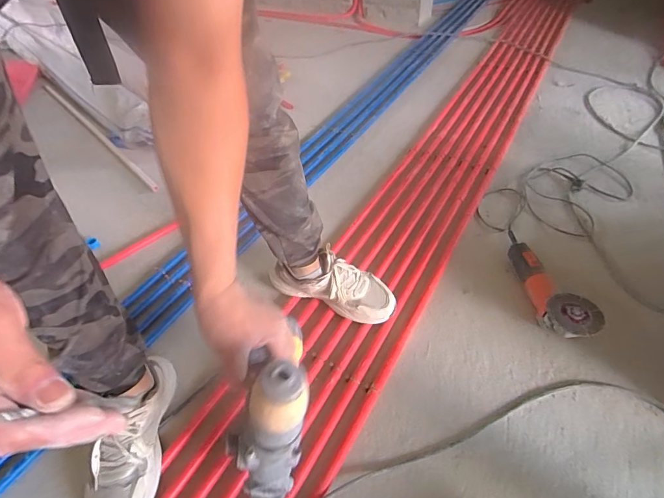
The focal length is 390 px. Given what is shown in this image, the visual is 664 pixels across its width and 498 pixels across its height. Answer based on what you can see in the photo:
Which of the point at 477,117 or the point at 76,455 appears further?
the point at 477,117

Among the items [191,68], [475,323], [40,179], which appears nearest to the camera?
[191,68]

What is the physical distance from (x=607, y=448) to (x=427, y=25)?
2316mm

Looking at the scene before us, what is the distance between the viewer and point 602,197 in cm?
115.0

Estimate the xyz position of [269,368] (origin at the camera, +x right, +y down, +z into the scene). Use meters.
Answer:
(-0.056, 0.109, 0.353)

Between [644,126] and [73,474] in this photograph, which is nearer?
[73,474]

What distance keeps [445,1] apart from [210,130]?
259.1 centimetres

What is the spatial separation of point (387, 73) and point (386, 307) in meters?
1.246

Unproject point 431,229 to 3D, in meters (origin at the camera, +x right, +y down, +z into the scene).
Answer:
(0.267, -0.053, 1.035)

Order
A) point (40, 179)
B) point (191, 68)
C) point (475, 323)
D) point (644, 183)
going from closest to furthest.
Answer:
point (191, 68) → point (40, 179) → point (475, 323) → point (644, 183)

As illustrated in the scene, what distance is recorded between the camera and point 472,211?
3.501ft

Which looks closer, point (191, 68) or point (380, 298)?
point (191, 68)

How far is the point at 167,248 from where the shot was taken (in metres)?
1.018

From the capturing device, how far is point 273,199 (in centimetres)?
65.5

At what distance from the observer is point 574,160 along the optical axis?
127.2cm

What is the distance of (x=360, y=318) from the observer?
0.834 meters

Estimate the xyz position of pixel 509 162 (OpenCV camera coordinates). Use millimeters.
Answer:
(584, -286, 1268)

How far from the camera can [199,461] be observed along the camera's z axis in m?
0.654

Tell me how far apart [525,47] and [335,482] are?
6.584 feet

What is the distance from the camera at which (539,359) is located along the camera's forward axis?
77.9 centimetres

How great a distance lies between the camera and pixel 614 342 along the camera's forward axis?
879 mm

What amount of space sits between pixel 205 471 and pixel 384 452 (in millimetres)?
306

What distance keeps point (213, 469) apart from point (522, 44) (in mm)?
2160
